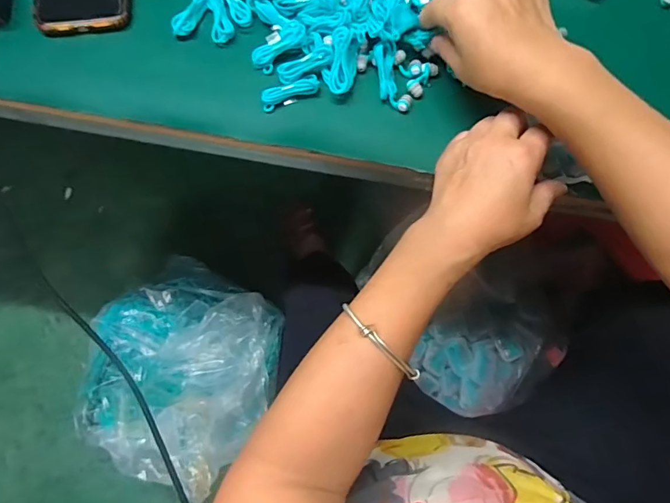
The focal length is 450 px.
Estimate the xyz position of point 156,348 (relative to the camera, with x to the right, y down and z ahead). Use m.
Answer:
(-0.347, 0.190, 0.885)

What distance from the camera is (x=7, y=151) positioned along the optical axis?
3.623 feet

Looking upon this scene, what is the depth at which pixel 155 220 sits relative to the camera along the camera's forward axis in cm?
110.9

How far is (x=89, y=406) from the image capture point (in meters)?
0.831

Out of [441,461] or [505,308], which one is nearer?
[441,461]

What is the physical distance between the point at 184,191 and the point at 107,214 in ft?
0.647

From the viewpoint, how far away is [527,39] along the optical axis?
29.6 centimetres

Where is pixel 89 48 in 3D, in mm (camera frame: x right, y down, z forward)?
(-213, -177, 392)

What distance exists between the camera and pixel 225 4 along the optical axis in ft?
1.301

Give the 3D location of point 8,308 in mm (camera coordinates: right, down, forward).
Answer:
(-749, 131, 1048)

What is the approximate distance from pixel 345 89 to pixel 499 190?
0.513 feet

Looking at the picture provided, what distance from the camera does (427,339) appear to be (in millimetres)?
712

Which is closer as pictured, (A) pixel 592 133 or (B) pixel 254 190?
(A) pixel 592 133

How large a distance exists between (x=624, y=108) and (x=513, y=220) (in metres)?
0.094

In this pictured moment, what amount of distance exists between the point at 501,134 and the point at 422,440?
11.47 inches

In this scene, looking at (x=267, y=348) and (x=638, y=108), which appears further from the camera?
(x=267, y=348)

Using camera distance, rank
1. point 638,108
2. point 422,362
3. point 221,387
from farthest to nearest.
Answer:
1. point 221,387
2. point 422,362
3. point 638,108

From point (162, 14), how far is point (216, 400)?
2.003 ft

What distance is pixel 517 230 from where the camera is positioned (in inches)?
11.99

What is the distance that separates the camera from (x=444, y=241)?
0.299 m

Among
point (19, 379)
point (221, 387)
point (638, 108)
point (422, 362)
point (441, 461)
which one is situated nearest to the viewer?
point (638, 108)

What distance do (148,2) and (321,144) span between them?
0.206 meters

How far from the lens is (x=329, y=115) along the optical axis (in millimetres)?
382
